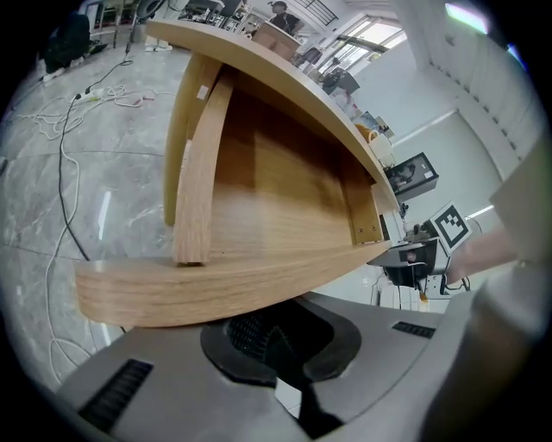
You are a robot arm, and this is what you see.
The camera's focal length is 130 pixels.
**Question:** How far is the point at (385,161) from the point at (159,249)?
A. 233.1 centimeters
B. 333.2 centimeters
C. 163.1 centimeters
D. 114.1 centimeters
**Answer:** B

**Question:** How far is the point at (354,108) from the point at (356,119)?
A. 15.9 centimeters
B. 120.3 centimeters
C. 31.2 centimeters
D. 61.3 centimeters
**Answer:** D

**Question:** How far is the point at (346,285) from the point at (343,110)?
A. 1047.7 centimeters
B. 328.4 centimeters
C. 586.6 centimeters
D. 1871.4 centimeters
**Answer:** B

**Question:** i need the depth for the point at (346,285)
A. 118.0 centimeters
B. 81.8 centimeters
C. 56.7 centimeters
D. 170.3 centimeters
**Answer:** B

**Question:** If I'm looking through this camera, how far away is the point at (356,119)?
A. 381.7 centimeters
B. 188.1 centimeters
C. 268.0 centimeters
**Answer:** B

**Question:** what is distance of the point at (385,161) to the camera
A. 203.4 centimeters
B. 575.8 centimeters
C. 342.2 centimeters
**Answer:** A

